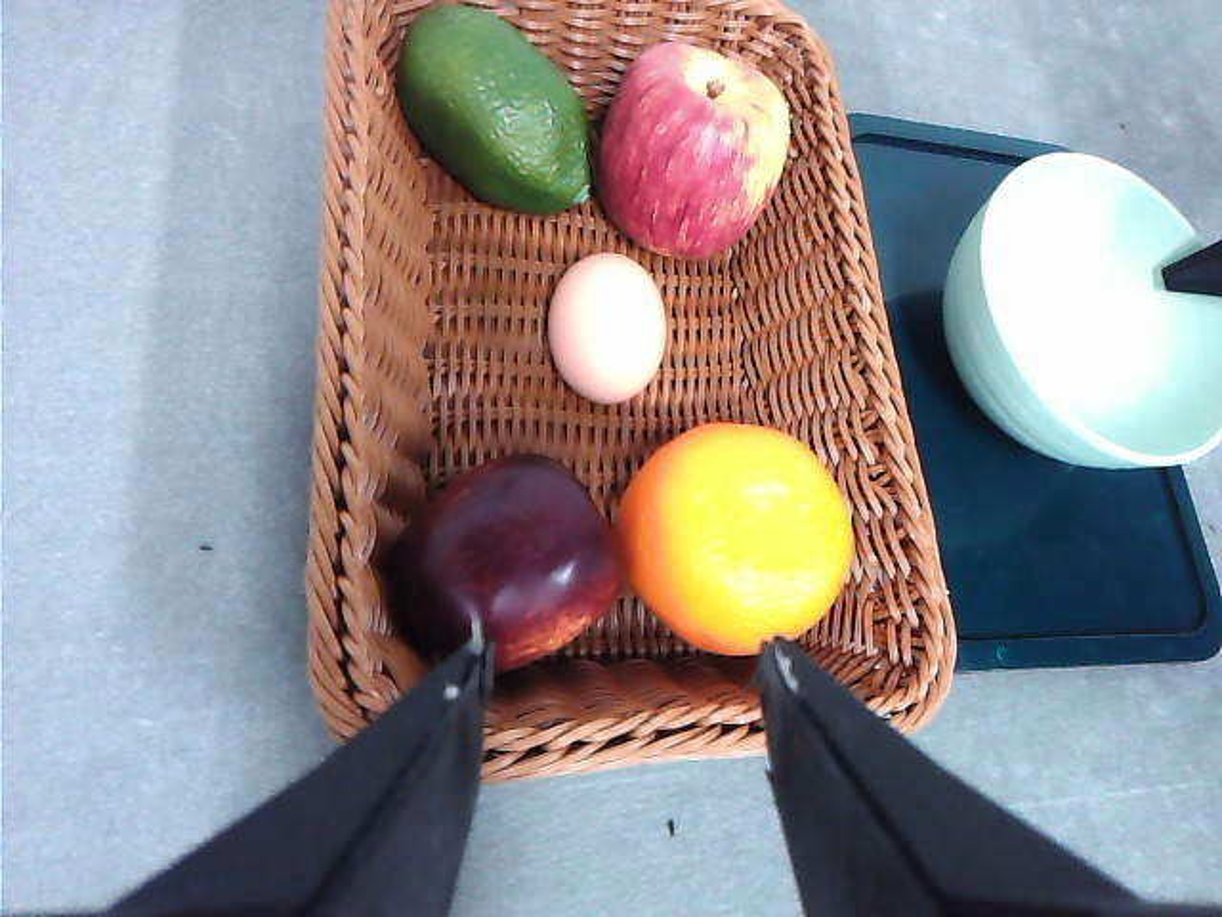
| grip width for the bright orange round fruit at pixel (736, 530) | 7.3 cm. |
